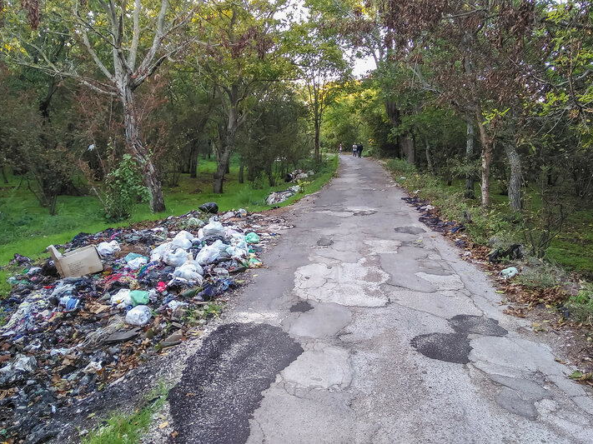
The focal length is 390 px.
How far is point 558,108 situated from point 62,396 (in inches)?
274

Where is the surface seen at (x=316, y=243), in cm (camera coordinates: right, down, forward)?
(42, 45, 813)

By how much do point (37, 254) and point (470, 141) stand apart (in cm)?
1426

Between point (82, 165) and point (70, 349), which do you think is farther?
point (82, 165)

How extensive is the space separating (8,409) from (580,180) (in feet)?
40.9

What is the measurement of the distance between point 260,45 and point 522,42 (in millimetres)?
7977

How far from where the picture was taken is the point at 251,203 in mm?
15441

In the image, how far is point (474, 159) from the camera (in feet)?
50.4

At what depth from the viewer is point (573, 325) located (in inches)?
176

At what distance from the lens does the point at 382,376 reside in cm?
359

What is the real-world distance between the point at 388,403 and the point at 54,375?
10.9ft

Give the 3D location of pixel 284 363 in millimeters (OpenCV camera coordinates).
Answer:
(-112, 1385, 3834)

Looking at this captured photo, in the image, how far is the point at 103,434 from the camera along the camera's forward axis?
2.87m

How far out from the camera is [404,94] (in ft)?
50.1

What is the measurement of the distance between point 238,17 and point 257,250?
45.8 feet

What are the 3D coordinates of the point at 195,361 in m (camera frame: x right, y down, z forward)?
(-1.00, 1.38, 3.91)

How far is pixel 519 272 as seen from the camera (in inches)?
236

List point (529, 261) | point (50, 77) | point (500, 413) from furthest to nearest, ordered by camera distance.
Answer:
point (50, 77), point (529, 261), point (500, 413)

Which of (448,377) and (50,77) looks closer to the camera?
(448,377)

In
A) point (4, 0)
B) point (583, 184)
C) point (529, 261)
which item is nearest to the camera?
point (529, 261)

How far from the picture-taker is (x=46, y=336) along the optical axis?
4.73 meters

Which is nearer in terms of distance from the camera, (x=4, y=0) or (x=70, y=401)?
(x=70, y=401)

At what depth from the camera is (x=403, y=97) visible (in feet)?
53.1
